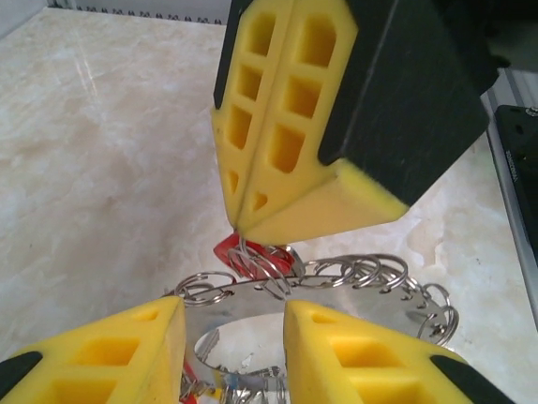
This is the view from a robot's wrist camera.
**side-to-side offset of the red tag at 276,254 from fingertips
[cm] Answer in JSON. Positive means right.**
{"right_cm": 1.3}

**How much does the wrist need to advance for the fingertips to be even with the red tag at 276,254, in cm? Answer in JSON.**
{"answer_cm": 2.2}

